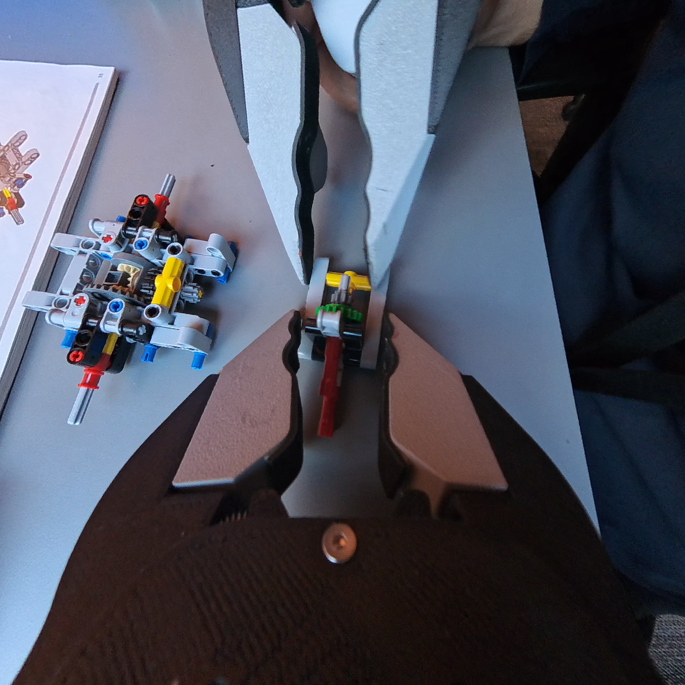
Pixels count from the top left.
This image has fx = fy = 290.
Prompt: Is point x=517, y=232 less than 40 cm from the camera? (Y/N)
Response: Y

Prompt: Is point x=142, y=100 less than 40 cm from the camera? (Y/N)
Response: Y

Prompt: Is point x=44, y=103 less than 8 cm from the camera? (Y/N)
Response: N

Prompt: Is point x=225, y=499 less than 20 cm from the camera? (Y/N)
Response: Y

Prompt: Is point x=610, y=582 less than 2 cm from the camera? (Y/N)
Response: N

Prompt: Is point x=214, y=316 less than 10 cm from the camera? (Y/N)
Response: N

